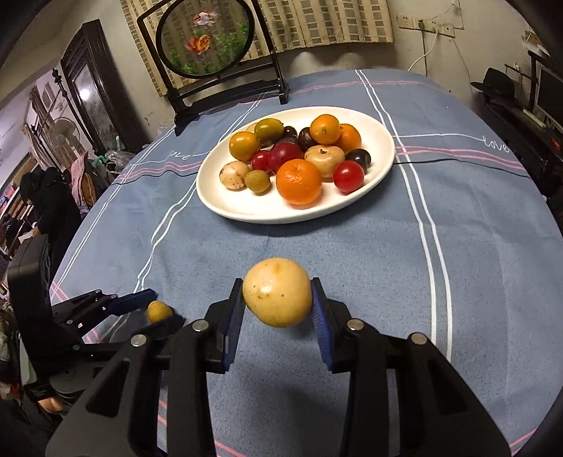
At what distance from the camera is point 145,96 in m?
1.18

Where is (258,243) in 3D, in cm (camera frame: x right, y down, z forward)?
(-2.0, 1.2, 20.9)

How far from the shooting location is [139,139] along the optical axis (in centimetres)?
137.1

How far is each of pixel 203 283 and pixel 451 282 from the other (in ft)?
0.72

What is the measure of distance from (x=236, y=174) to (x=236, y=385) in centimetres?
22.1

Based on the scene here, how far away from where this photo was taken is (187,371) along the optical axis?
0.167 feet

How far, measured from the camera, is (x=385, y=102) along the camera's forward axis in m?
0.33

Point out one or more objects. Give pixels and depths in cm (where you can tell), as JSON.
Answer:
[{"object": "small yellow-orange fruit", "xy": [159, 311], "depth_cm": 17.0}, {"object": "stand", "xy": [211, 39]}, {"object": "white oval plate", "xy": [225, 207]}, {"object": "thin black cable", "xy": [448, 159]}, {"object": "pale yellow round fruit", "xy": [277, 292], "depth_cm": 9.7}]

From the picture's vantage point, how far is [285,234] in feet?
0.67

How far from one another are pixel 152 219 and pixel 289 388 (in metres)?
0.30

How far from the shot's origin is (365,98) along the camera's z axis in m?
0.36

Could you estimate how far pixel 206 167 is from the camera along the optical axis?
0.946ft

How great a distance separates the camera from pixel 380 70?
18.78 inches

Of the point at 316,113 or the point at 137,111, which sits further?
the point at 137,111

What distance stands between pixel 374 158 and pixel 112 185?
0.63 meters

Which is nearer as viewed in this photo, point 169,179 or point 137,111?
point 169,179

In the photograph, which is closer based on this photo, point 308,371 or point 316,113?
point 308,371

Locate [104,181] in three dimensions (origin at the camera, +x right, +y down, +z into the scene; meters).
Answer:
(-1.796, -0.500, 1.654)
